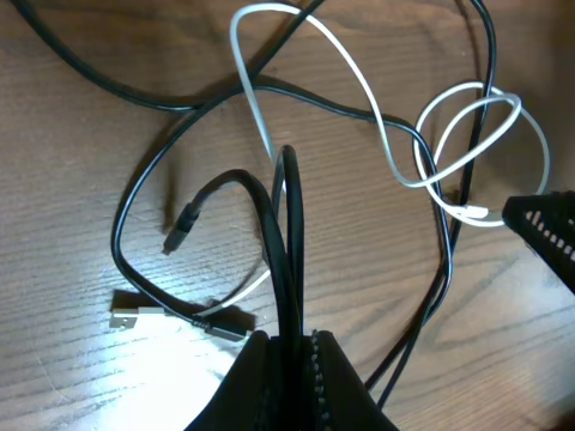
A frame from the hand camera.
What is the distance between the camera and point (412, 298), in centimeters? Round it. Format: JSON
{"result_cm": 29}
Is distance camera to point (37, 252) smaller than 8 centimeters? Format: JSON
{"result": false}
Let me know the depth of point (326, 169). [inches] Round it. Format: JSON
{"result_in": 10}
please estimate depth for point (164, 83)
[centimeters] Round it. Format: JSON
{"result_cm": 20}
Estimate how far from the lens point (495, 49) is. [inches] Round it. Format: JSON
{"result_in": 11}
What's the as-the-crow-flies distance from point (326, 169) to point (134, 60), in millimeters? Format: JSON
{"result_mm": 122}
